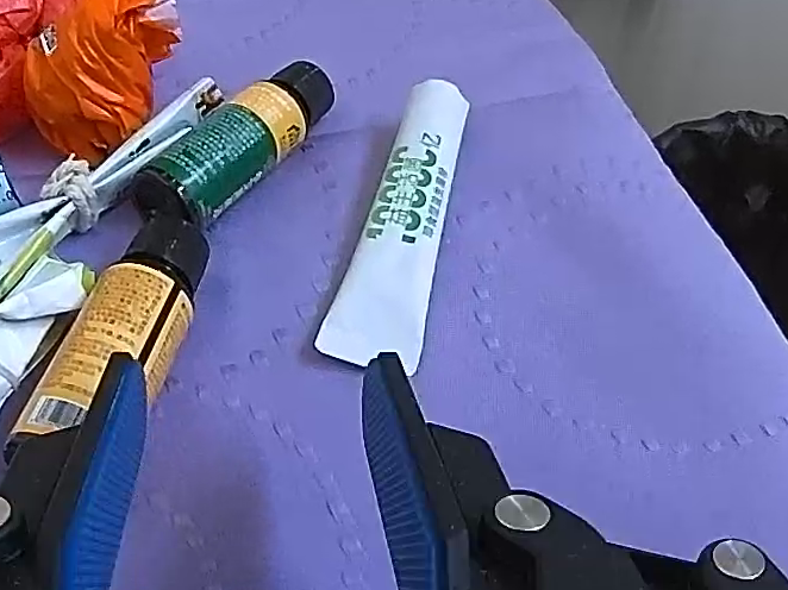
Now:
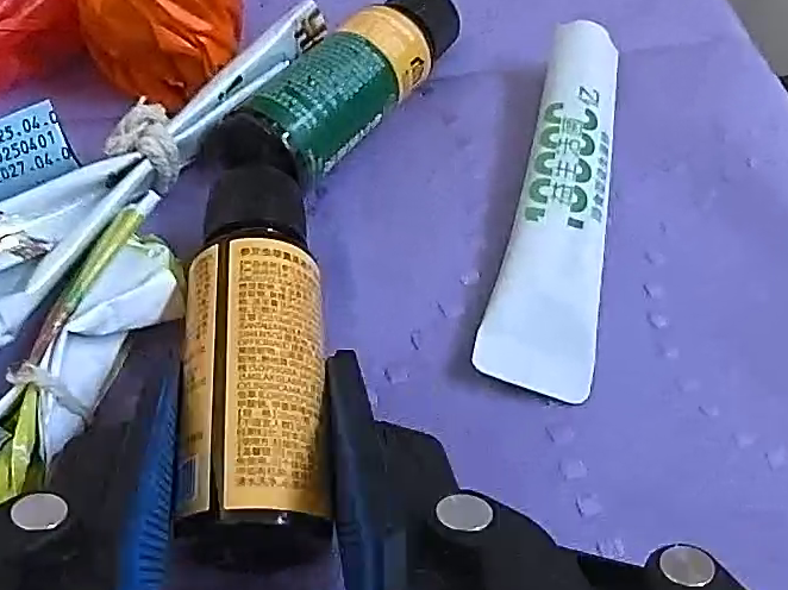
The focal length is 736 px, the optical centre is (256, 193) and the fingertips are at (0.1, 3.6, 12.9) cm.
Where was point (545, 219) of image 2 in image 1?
[383, 237]
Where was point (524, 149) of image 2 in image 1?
[374, 185]
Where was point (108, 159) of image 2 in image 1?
[43, 201]
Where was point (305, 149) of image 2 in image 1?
[196, 199]
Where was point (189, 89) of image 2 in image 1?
[109, 149]
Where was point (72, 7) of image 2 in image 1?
[19, 86]
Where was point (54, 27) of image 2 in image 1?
[6, 102]
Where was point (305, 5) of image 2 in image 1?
[203, 81]
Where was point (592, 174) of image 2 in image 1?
[427, 200]
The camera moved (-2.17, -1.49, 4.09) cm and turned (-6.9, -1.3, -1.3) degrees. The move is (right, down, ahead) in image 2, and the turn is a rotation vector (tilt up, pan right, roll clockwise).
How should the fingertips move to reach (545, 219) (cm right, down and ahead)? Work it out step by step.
Same point in image 1: (383, 237)
Lens distortion: too large to triangulate
Estimated depth: about 13.7 cm
Right of the camera: about 5.7 cm
Down from the camera: about 0.5 cm
From the fingertips = (right, down, depth) - fingertips = (5.7, 0.5, 13.7) - (0.1, 3.6, 12.9) = (5.6, -3.1, 0.8) cm
Between the fingers? no
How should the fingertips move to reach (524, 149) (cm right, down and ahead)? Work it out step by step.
Same point in image 1: (374, 185)
Lens distortion: too large to triangulate
Estimated depth: about 16.0 cm
Right of the camera: about 6.1 cm
Down from the camera: about -1.0 cm
From the fingertips = (right, down, depth) - fingertips = (6.1, -1.0, 16.0) - (0.1, 3.6, 12.9) = (6.0, -4.6, 3.1) cm
Between the fingers? no
